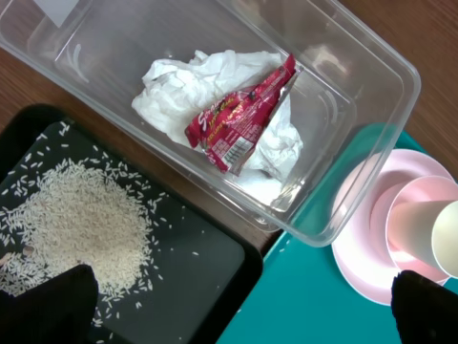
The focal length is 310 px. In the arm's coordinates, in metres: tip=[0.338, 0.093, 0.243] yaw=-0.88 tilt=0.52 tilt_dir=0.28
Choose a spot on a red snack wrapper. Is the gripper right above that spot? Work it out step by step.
Red snack wrapper: pixel (227, 127)
Going straight down, the gripper lands at: (193, 208)
Error right in the image ≈ 0.028 m
Error up in the image ≈ 0.081 m
Image right, in the arm's axes = (cos(yaw), sin(yaw)) = (cos(-0.88), sin(-0.88)) = (0.637, -0.771)
Image up, in the arm's axes = (-sin(yaw), cos(yaw)) = (0.771, 0.637)
Move = error right × image right + error up × image up = 0.028 × (0.637, -0.771) + 0.081 × (0.771, 0.637) = (0.080, 0.030) m
New position = tip + move = (0.338, 0.093) + (0.080, 0.030) = (0.418, 0.123) m
Distance to move = √(0.080² + 0.030²) = 0.085 m
Lined up (within 0.02 m)? 0.085 ≥ 0.02, so no
